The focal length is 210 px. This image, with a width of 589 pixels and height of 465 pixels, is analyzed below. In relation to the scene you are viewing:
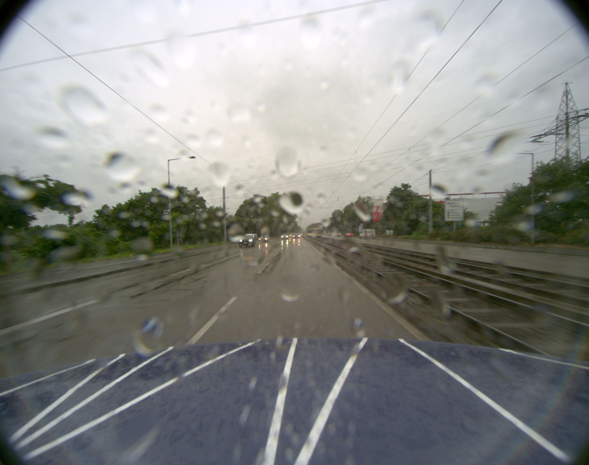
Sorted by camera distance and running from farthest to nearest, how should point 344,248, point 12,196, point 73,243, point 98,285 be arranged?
point 344,248 > point 73,243 > point 12,196 > point 98,285

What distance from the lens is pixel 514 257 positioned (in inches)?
513

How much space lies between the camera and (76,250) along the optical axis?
1311 cm

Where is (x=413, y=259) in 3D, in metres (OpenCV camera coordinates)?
(7.24, 1.54, 12.74)

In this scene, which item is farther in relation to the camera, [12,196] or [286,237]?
[286,237]

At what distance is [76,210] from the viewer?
10.9 meters

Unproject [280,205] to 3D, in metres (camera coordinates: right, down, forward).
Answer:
(-5.70, -10.78, 76.68)

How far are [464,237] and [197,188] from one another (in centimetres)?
3844

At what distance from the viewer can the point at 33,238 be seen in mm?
13376

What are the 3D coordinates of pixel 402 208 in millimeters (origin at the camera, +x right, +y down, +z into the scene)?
(29119, -7161, 56300)

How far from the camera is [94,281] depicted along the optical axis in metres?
8.18

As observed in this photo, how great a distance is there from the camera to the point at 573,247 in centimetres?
1628

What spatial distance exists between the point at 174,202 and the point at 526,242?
3943cm

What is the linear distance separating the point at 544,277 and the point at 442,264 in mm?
3700

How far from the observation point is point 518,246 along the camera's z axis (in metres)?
19.8

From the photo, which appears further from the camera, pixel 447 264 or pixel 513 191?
pixel 513 191

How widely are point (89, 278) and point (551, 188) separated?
39.5 meters

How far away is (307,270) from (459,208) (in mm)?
30179

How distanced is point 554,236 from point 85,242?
41.8 meters

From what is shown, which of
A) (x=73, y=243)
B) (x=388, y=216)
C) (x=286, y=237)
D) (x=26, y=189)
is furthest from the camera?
(x=388, y=216)

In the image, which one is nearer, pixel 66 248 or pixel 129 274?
pixel 129 274

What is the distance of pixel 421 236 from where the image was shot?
1441 inches

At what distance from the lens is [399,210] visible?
175 feet
